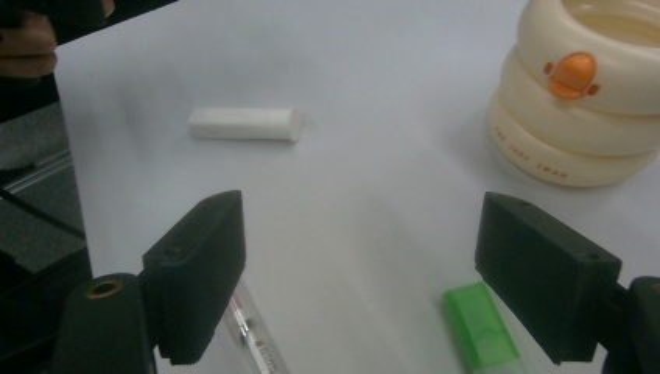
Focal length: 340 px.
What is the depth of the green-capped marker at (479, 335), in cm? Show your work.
Physical size ≈ 2.6 cm
Edge pixels: (458, 345), (505, 324)
Size in pixels = √((505 - 458)² + (345 - 324)²) = 51 px
Depth = focal length × physical size / size in pixels = 340 × 2.6 / 51 = 17.3 cm
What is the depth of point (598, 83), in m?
0.154
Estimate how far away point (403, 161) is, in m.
0.250
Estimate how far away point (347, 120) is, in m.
0.277
